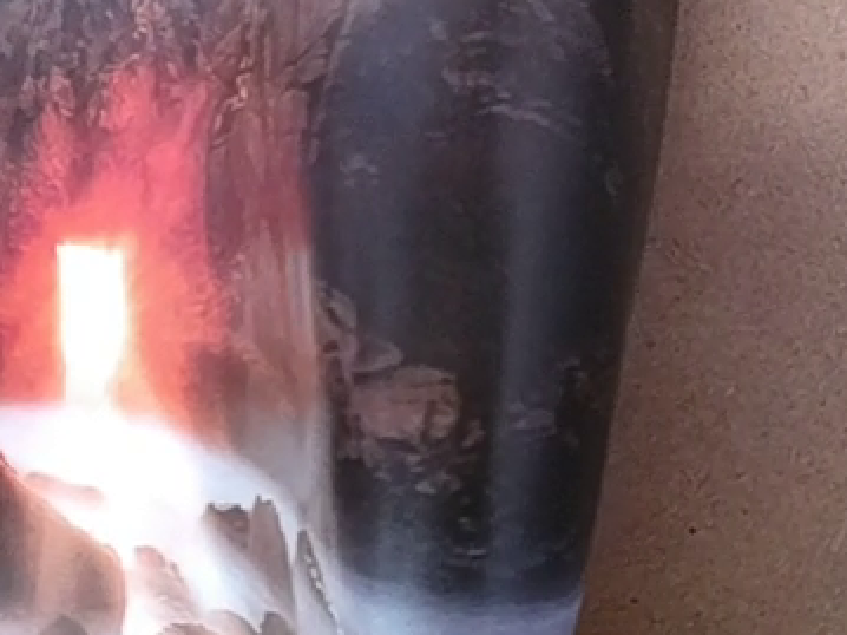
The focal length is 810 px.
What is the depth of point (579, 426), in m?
0.073
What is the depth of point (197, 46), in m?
0.142
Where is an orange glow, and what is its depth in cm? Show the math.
Pixel: (90, 270)
Opposite edges: (91, 247), (97, 403)
Size in the image = √((97 - 91)² + (403 - 247)²) = 156 px
Actual size ≈ 3.1 cm
Distance from the camera = focal length × actual size / size in the image = 810 × 3.1 / 156 = 16.1 cm
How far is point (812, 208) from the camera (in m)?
0.101
